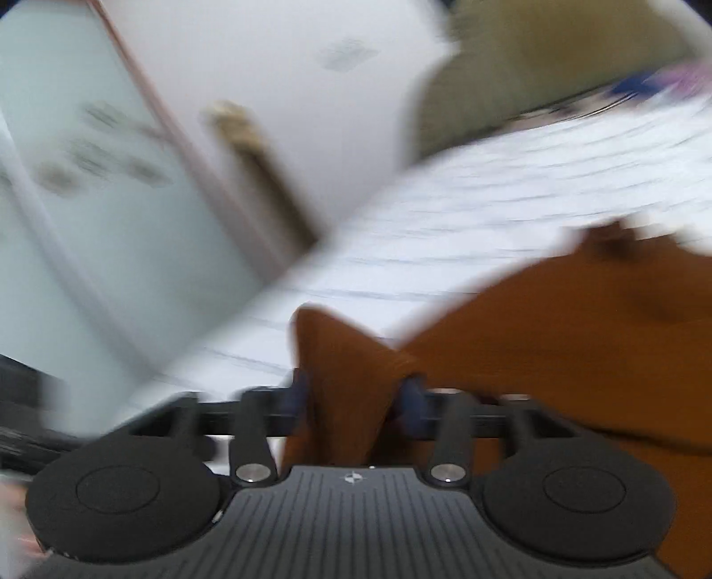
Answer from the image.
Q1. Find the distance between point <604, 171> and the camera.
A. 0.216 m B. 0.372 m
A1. B.

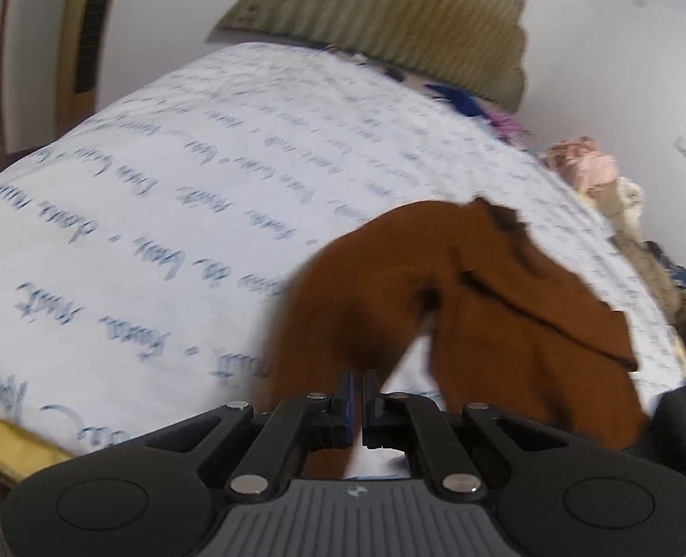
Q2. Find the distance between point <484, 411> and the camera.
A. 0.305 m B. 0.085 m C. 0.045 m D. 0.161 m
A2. B.

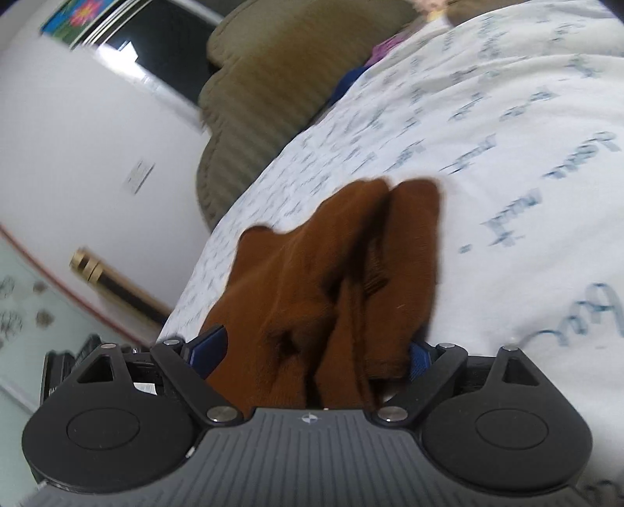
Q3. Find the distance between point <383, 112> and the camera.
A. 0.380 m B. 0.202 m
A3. A.

